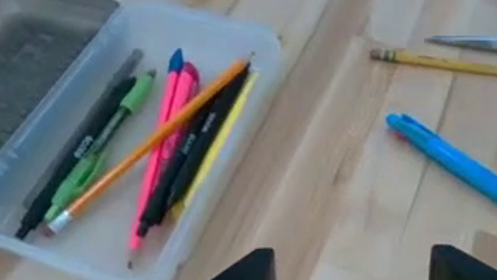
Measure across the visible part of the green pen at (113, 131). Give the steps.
Physical size ≈ 13.2 cm
Endpoints: (50, 220), (154, 75)
Apparent size = √((154 − 50)² + (220 − 75)²) = 178 px
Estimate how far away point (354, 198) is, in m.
0.34
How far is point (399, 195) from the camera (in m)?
0.34
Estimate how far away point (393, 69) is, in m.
0.41
